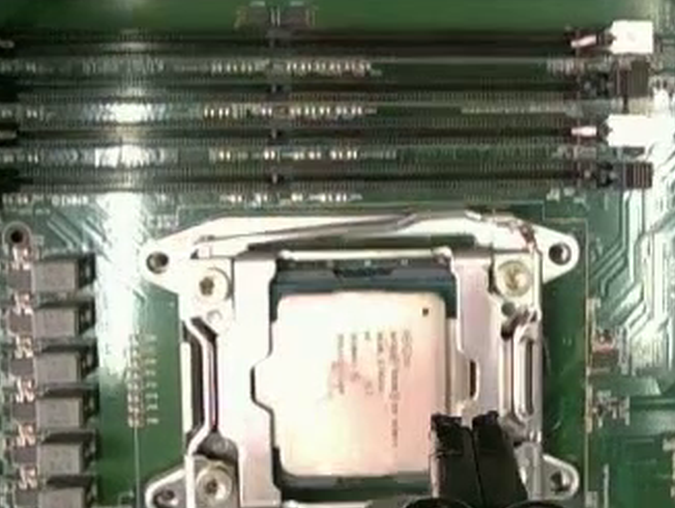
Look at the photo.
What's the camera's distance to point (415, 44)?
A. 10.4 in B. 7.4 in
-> B
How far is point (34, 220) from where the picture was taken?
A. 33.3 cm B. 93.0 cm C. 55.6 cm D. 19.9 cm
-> D
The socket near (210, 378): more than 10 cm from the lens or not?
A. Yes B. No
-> A
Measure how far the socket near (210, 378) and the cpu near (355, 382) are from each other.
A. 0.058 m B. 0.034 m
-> B
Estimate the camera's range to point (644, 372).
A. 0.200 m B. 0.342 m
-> A
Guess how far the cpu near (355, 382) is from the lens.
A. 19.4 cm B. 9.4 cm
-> A
